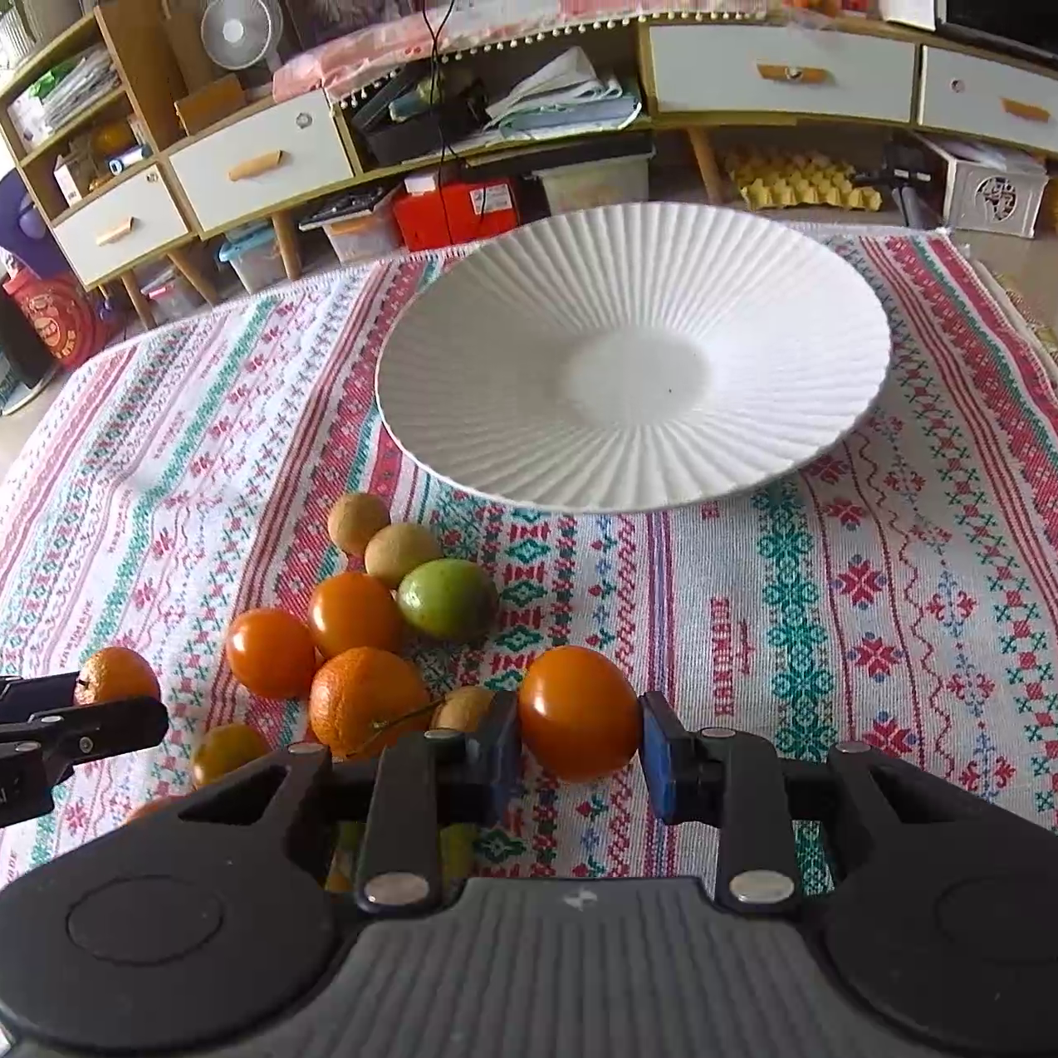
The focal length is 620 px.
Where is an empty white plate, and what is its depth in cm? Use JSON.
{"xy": [499, 466], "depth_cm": 21.2}
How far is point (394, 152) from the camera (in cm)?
88.2
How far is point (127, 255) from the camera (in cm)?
96.6
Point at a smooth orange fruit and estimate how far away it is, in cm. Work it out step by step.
Location: (578, 712)
Edges: (572, 645), (588, 781)
Size in the image = √((588 - 572)² + (781 - 645)²) = 137 px
Actual size ≈ 3.1 cm
Depth = focal length · actual size / size in the image = 620 · 3.1 / 137 = 14.0 cm
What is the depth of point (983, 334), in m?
0.254
